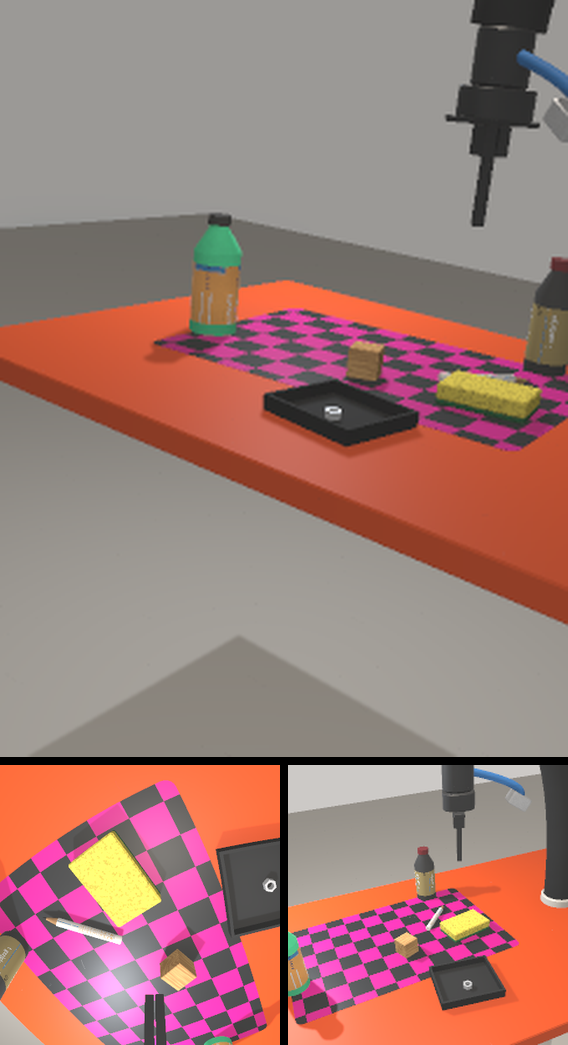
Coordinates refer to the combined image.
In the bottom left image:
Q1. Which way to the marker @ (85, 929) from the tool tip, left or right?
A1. Left

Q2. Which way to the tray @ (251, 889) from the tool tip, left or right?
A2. Right

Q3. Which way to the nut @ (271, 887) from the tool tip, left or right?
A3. Right

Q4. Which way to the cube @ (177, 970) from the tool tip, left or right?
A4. Right

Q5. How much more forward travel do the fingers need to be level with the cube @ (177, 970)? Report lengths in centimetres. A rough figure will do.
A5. 17 centimetres

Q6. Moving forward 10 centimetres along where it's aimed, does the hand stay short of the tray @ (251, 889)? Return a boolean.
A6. True

